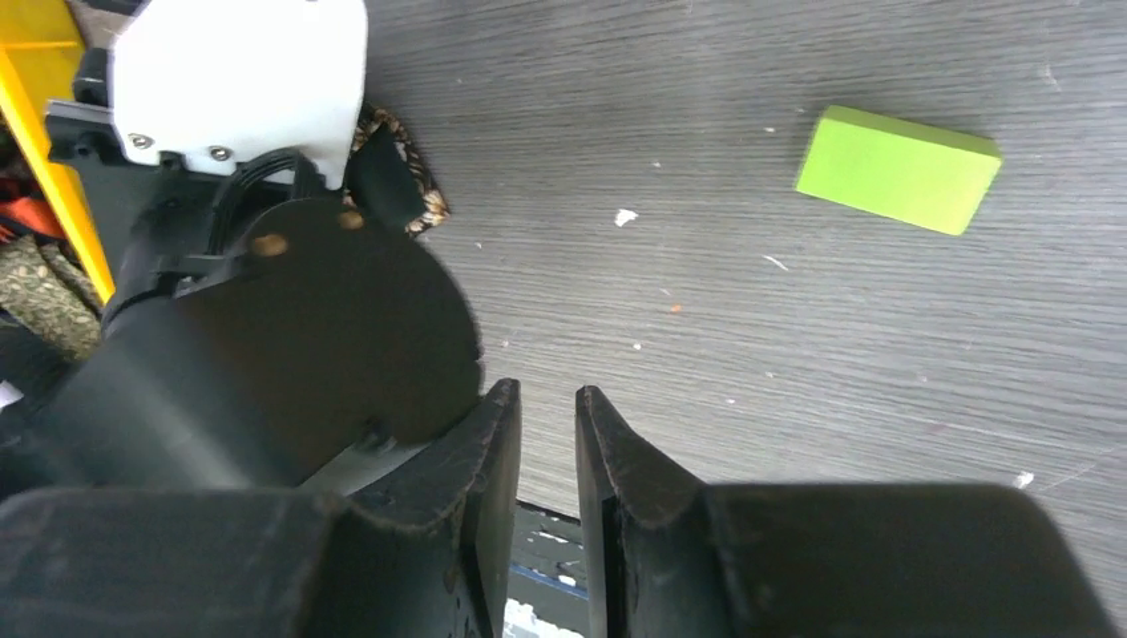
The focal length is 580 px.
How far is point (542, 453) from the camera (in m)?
0.340
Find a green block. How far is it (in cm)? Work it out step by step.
Pixel: (901, 169)
Edges: (887, 215), (913, 122)
Apparent span = √((913 − 887)² + (215 − 122)²) = 97 px
Physical span ≈ 2.9 cm
Distance = focal length × physical span ÷ apparent span = 580 × 2.9 ÷ 97 = 17.3 cm
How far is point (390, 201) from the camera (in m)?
0.297
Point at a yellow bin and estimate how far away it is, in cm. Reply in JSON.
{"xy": [40, 40], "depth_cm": 35.1}
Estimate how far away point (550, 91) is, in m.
0.238
